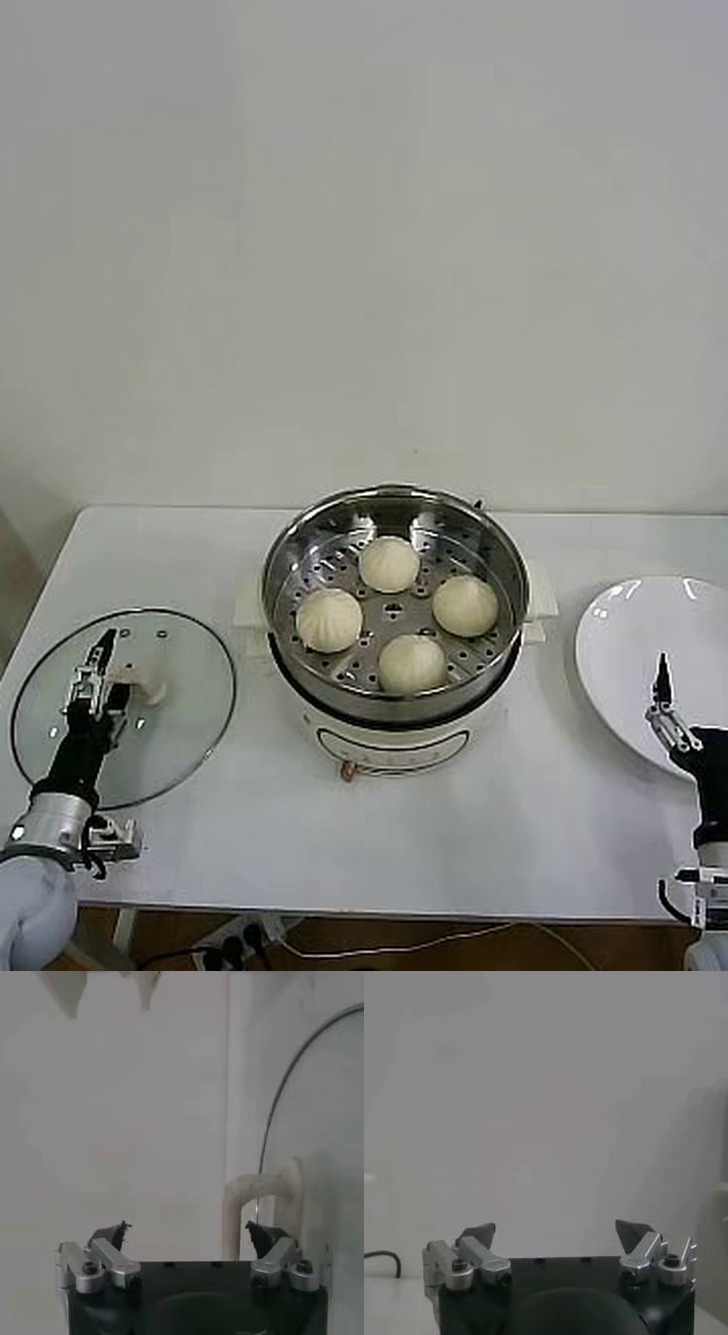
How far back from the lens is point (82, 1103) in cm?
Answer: Roughly 52.4 cm from the viewpoint.
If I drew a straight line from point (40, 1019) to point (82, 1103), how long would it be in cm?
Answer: roughly 14.7 cm
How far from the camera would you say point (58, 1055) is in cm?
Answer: The depth is 51.2 cm.
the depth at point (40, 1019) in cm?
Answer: It's roughly 50.5 cm from the lens.
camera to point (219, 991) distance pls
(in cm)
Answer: 54.5 cm from the camera.
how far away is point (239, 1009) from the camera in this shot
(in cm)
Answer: Point (239, 1009) sits about 46.2 cm away.
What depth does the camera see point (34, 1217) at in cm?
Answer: It's about 52.4 cm away.
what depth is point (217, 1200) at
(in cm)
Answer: 58.0 cm or so.
